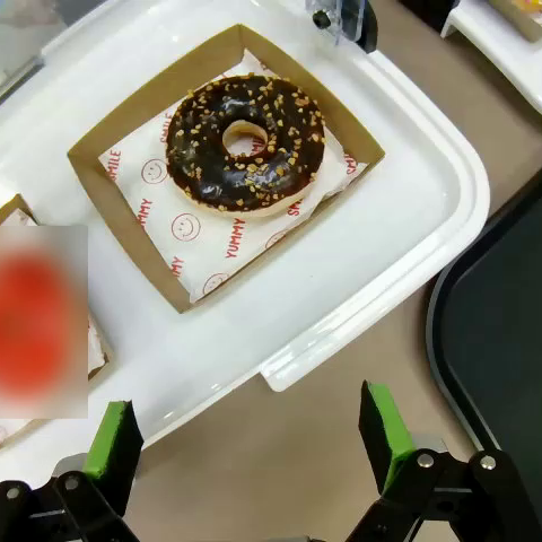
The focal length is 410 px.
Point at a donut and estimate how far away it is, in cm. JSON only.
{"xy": [267, 107], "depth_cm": 21.6}
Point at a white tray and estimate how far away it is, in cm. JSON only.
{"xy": [410, 217], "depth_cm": 22.1}
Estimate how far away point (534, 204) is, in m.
0.21
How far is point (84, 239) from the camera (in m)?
0.27
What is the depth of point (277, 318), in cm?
23.0
